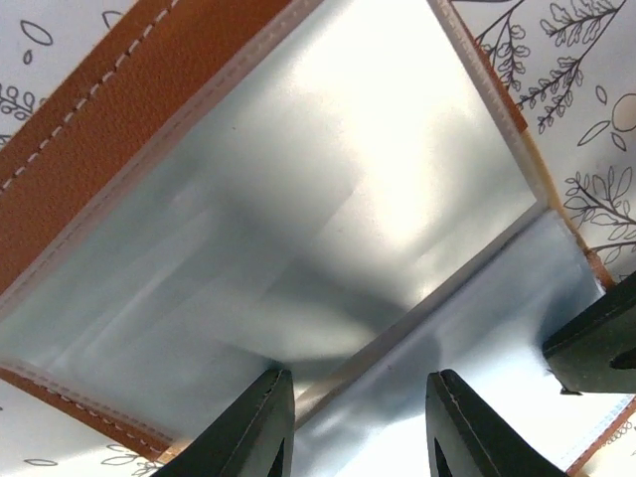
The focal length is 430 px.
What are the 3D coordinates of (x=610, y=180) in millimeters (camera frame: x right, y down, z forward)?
(72, -14, 99)

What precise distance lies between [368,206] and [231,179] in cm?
2.8

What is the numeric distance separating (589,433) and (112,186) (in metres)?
0.145

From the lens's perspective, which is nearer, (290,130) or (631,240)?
(290,130)

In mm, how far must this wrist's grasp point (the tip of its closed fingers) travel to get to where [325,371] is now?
10

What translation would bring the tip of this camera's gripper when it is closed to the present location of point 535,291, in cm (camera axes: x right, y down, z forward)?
(4.2, -2.1, 0.4)

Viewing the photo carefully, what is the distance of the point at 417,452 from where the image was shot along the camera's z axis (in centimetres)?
10.9

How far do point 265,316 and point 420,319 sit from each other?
0.036 metres

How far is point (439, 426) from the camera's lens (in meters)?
0.083

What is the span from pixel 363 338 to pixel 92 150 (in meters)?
0.065

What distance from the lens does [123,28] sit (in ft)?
0.237

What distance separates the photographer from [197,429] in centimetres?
9.8

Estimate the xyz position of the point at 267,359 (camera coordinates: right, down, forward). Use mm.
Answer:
(-11, 26, 96)

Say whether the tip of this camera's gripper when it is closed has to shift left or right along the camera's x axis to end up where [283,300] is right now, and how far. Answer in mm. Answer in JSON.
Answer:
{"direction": "left", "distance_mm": 17}

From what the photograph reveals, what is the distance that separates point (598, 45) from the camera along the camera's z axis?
0.288 ft

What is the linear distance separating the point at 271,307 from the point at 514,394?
6.8 centimetres

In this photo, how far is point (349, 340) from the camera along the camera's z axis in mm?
97

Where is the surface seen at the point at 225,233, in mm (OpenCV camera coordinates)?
(-18, -1, 85)

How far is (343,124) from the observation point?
0.271 ft

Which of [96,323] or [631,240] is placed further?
[631,240]

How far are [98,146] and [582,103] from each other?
0.099m

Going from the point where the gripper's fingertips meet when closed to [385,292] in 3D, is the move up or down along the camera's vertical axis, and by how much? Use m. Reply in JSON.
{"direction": "up", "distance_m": 0.022}

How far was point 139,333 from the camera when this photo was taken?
0.088 metres

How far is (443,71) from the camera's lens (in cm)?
8.3
